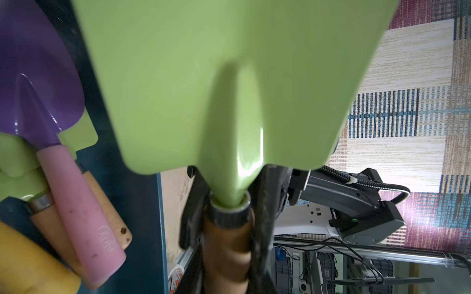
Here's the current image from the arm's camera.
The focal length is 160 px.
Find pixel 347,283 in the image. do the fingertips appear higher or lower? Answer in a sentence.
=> In the image, the fingertips appear higher than pixel 347,283.
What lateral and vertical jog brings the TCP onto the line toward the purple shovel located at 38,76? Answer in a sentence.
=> Relative to where the gripper currently aims, the purple shovel located at 38,76 lies 0.150 m left and 0.074 m up.
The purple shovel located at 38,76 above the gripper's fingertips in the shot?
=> Yes.
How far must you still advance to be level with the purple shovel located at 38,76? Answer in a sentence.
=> Depth-wise, along the approach, the purple shovel located at 38,76 lies in front of the fingers by 0.075 m.
